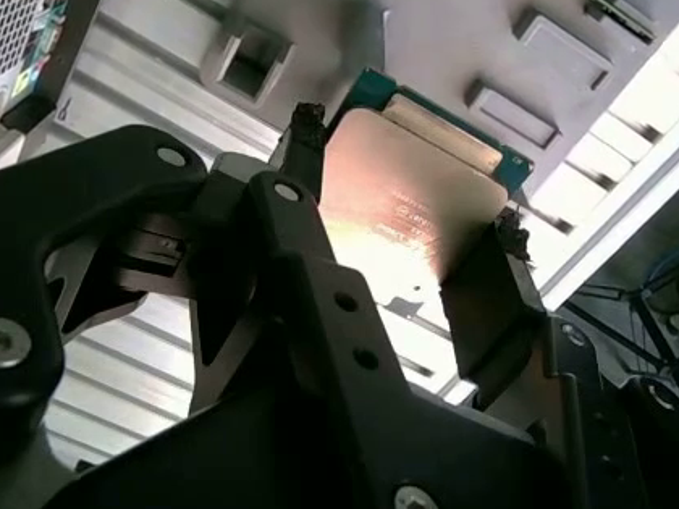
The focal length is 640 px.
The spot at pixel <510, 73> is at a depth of 36.6 cm.
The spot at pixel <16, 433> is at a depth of 6.3 cm.
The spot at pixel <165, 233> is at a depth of 10.3 cm.
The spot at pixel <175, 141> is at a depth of 11.0 cm.
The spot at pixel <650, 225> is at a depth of 140.2 cm.
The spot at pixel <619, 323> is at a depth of 140.2 cm.
